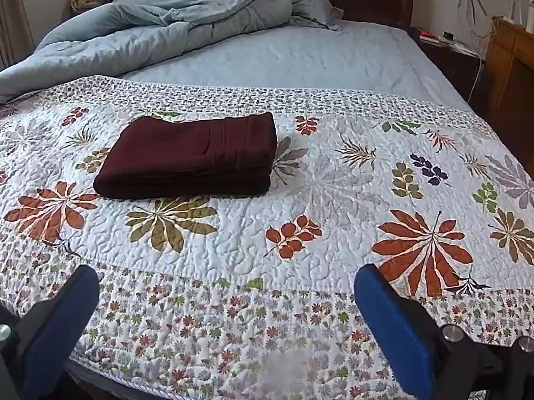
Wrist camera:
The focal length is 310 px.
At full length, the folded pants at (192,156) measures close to 0.300 meters.
